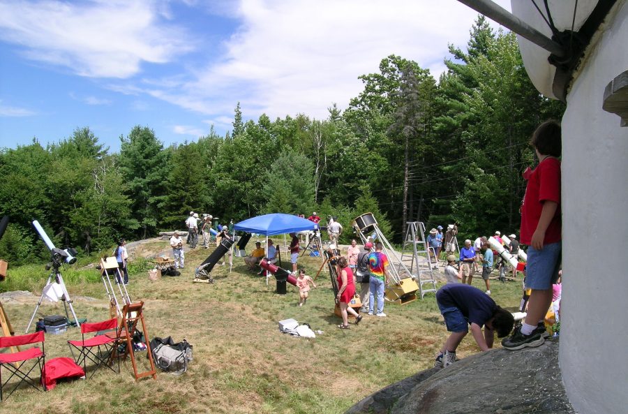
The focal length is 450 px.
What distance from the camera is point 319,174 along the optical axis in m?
48.8

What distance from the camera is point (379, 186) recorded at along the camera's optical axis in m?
43.1

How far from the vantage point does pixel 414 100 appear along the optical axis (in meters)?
37.2

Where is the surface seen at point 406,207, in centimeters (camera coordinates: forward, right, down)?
(3944, 811, 6)

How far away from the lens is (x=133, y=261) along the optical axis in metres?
21.4

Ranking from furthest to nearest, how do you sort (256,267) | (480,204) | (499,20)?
(480,204) → (256,267) → (499,20)

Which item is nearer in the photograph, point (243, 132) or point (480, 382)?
point (480, 382)

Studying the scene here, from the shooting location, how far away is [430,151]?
1582 inches

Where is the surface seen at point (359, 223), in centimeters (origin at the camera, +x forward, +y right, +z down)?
(1394, 142, 50)

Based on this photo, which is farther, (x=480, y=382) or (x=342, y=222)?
(x=342, y=222)

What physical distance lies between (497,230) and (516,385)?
31381 mm

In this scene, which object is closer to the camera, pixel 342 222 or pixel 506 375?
pixel 506 375

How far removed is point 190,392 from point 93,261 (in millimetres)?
24684

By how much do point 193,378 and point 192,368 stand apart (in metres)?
0.41

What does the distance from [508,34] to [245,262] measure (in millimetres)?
27326

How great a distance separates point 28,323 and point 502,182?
29.4 m

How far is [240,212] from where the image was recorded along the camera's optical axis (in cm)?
4703

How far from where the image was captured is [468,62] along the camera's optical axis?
127 feet

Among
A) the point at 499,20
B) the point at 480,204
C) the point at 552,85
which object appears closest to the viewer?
the point at 499,20

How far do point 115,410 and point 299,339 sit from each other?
14.0 ft

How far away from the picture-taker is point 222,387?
7.23 m

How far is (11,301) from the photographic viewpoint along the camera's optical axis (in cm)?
1279

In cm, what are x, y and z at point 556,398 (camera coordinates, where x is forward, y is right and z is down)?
(271, 146, 115)
